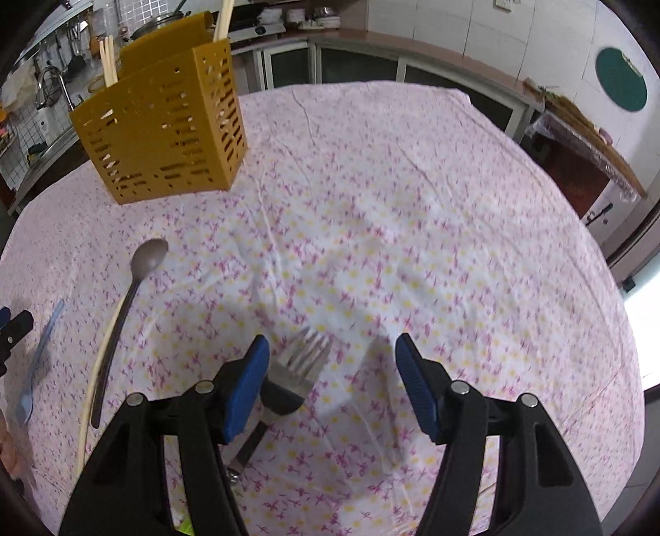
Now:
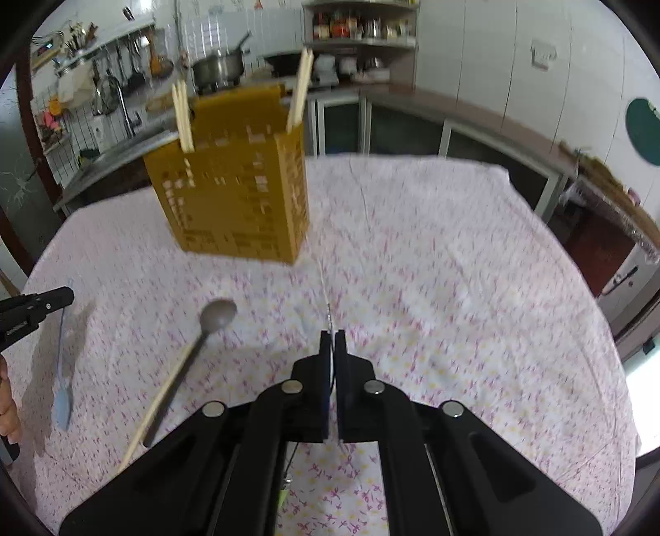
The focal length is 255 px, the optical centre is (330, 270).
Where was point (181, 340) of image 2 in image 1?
[115, 295]
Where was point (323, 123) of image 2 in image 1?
[271, 70]
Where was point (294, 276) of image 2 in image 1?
[229, 199]
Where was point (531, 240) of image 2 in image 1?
[500, 152]
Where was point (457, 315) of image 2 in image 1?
[425, 220]
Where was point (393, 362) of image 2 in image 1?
[352, 278]
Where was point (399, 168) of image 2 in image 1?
[348, 90]
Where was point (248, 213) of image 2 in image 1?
[172, 138]
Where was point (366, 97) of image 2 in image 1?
[315, 42]
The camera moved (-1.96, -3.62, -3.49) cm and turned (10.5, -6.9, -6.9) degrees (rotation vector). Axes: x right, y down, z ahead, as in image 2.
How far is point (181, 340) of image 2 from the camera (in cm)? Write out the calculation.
Match in image 1: (115, 295)
Lens distortion: too large to triangulate
Depth ≈ 20.1 cm
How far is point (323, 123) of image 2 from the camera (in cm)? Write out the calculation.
Match in image 1: (271, 70)
Lens distortion: too large to triangulate
Depth ≈ 112.9 cm
